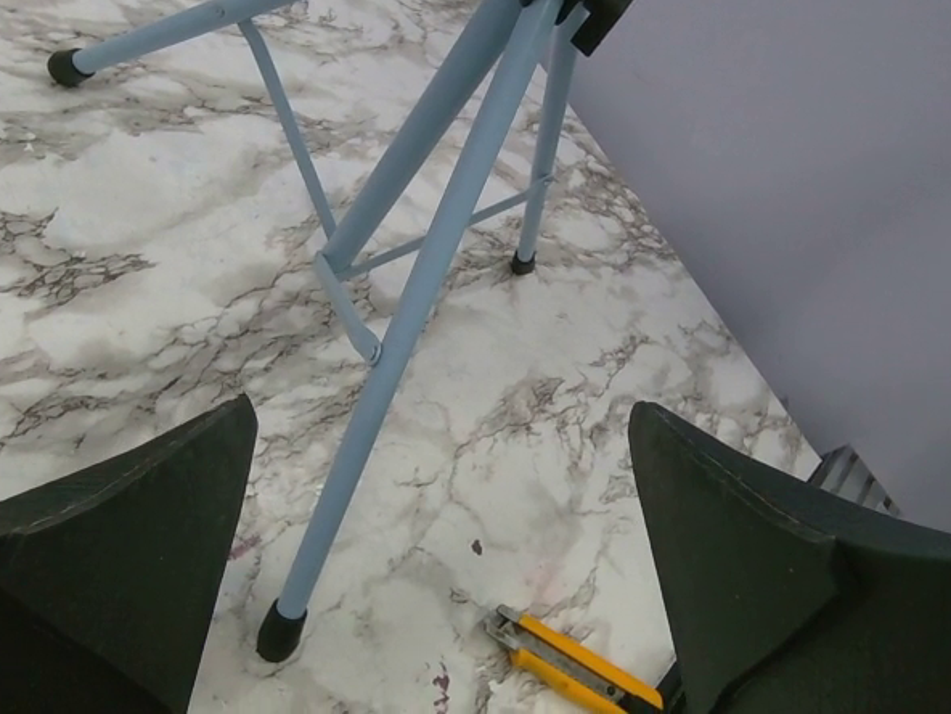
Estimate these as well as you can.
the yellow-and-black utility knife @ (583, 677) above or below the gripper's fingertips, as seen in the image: below
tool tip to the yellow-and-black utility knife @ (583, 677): 0.30 meters
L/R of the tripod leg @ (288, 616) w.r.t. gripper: left
